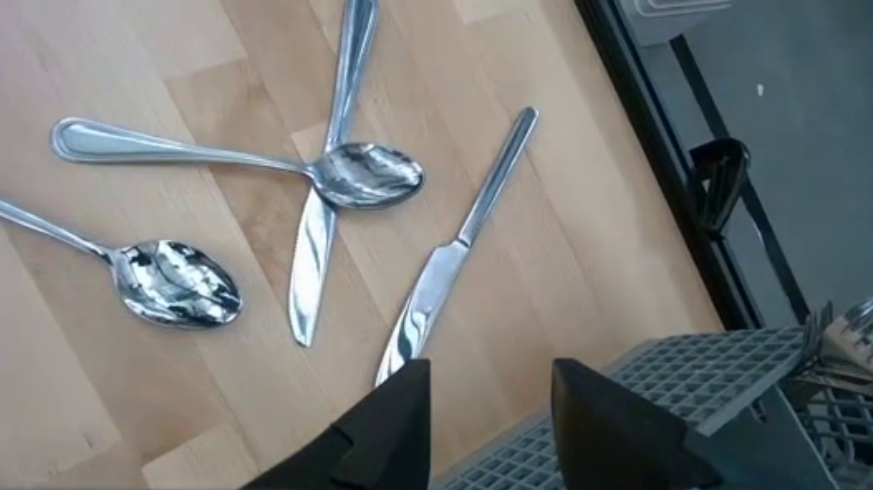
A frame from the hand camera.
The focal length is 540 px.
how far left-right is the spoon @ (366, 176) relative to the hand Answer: 5.2 centimeters left
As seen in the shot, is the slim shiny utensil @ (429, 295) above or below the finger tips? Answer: above
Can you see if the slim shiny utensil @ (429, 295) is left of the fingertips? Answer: yes
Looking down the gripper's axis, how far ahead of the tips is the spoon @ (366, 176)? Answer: around 19.7 centimeters
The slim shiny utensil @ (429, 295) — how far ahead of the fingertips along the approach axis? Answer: around 20.2 centimeters
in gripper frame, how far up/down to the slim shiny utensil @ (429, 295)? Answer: 5.7 centimeters down
